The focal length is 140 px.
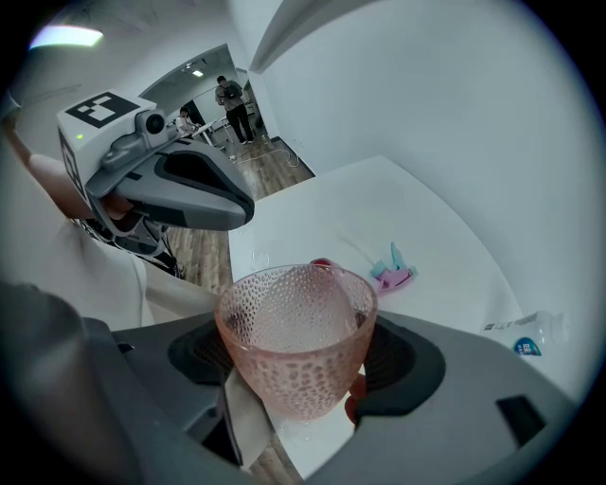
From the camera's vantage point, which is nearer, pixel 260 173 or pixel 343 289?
pixel 343 289

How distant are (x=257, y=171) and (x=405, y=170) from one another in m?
2.144

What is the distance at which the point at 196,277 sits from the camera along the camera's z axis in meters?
1.271

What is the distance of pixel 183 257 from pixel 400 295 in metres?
2.036

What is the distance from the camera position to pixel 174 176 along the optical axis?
3.11 inches

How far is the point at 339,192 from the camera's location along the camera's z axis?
397 millimetres

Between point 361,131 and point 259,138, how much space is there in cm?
335.2

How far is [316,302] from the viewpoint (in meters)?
0.090

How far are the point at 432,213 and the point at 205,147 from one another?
1.558ft

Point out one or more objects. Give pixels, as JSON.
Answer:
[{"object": "pink dimpled glass", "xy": [301, 326]}]

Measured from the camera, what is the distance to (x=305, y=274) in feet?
0.302

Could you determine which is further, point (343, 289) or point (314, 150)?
point (314, 150)

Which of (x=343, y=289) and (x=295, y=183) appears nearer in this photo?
(x=343, y=289)

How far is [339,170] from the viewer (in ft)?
1.494

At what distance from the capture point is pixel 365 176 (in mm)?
416

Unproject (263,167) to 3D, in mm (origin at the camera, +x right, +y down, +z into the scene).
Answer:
(-602, -1195, 2138)

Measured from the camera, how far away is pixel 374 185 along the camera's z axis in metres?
0.387

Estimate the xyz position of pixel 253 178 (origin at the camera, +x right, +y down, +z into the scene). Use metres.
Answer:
(-0.718, -0.942, 2.009)
